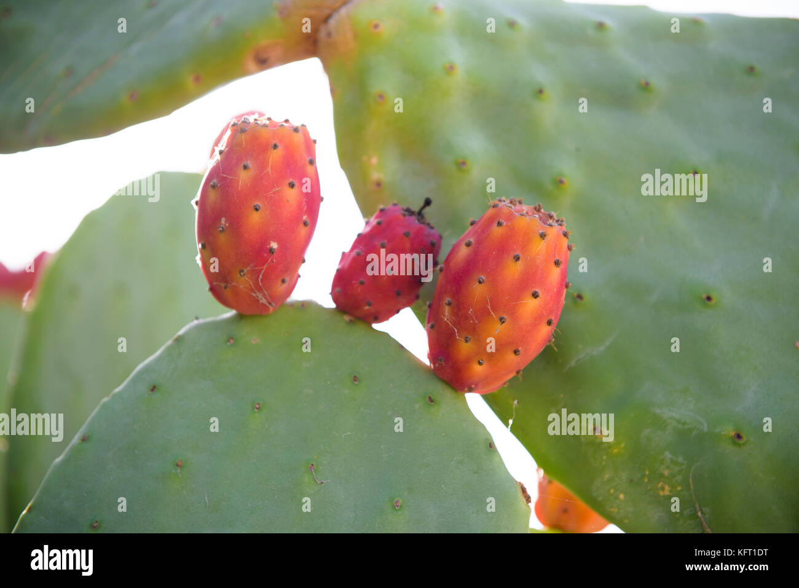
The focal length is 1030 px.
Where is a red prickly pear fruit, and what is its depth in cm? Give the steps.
Location: (257, 214)
Edge pixels: (241, 313), (271, 120)
Size in the image = √((271 − 241)² + (313 − 120)²) = 195 px
True size ≈ 7.3 cm
Distance from the camera = focal length × true size ÷ size in the image = 1030 × 7.3 ÷ 195 = 38.6 cm
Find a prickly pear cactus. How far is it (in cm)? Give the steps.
Location: (279, 439)
Edge pixels: (72, 443), (487, 439)
Size in the image = √((487 − 72)² + (443 − 439)²) = 415 px
True size ≈ 15.4 cm
Distance from the camera = focal length × true size ÷ size in the image = 1030 × 15.4 ÷ 415 = 38.2 cm
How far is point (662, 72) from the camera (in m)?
0.471
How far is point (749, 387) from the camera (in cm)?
40.9
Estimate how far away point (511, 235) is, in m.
0.366
